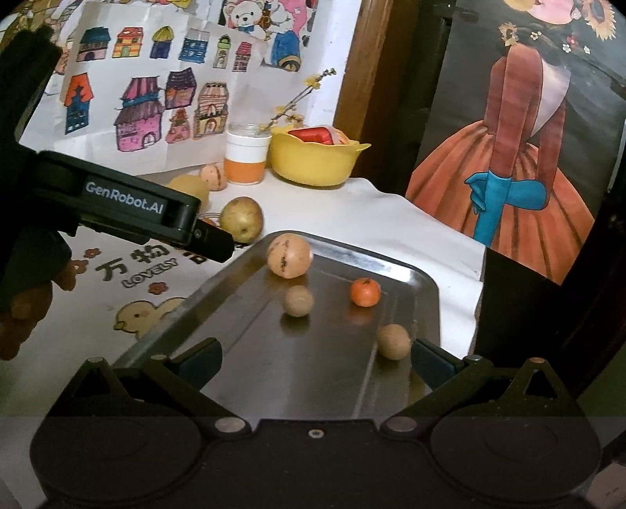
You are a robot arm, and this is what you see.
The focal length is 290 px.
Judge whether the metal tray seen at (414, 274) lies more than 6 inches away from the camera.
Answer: yes
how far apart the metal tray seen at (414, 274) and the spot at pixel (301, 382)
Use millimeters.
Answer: 190 millimeters
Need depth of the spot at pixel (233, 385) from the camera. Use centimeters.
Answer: 17.9 centimeters
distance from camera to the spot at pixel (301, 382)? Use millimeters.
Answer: 192 millimeters
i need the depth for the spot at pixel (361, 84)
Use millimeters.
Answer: 570 millimeters
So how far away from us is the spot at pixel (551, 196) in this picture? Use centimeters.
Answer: 60.7 centimeters
